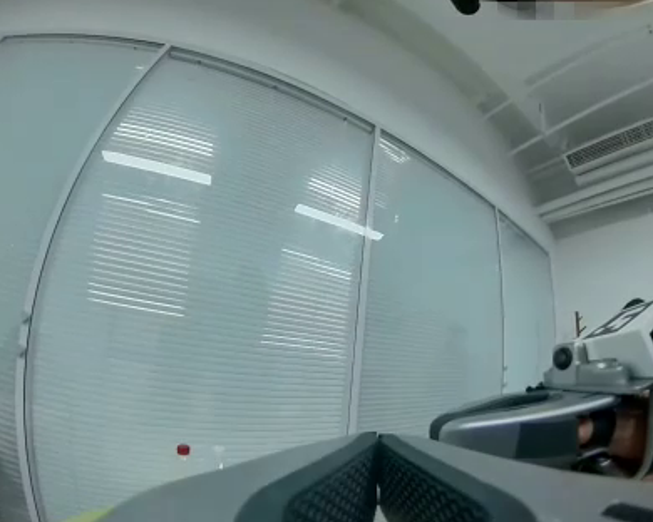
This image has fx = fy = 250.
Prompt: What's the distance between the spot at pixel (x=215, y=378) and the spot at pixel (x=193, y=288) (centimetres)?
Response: 29.0 centimetres

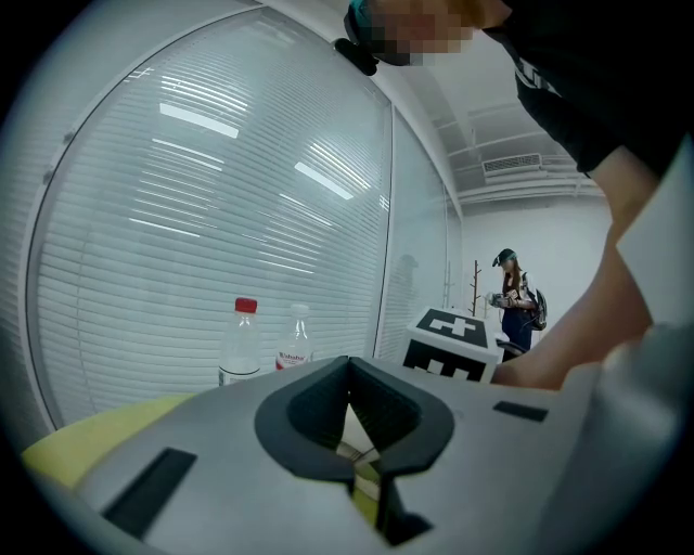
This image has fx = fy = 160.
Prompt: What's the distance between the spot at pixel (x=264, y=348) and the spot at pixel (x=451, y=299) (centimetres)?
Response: 191.0 centimetres

